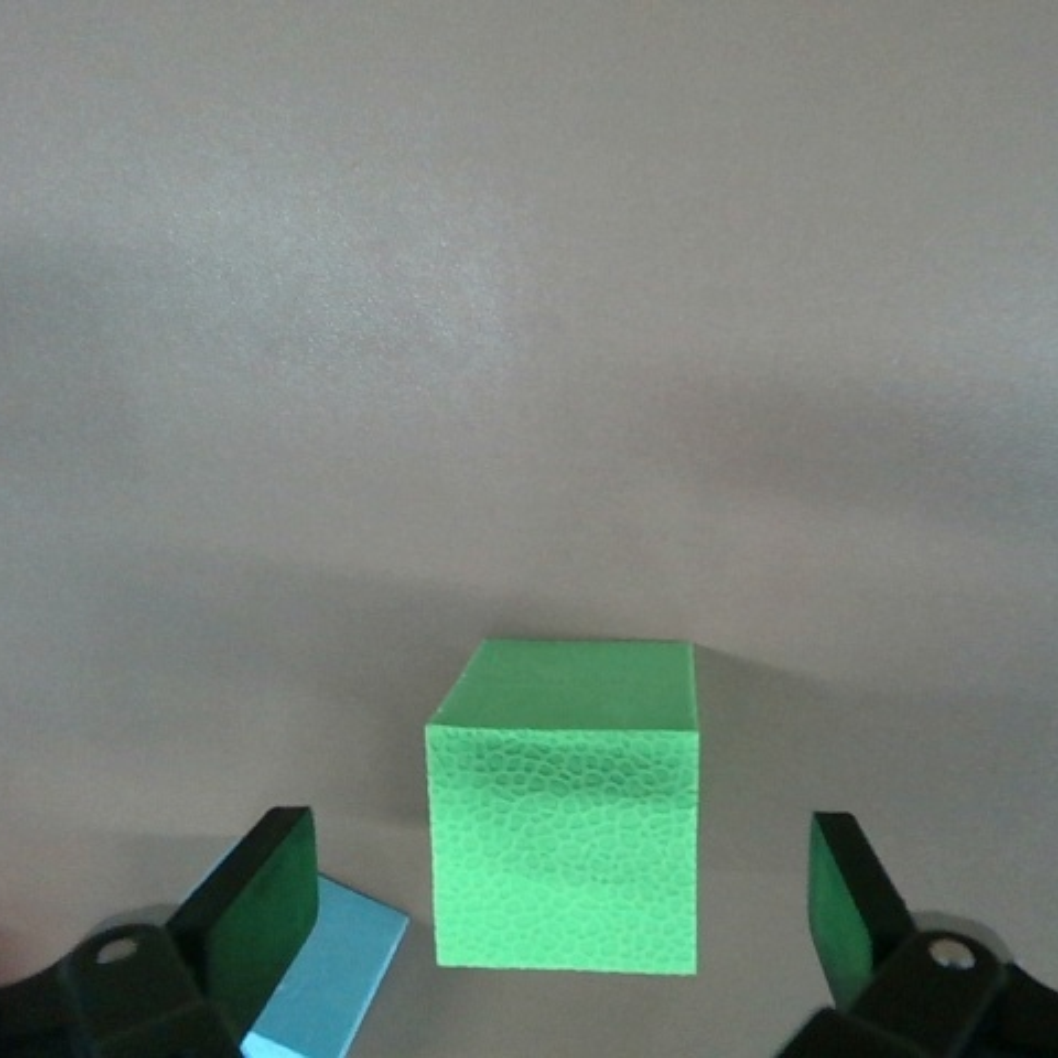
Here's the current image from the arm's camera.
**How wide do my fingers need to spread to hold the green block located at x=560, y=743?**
roughly 59 mm

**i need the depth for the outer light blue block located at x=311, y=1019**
roughly 219 mm

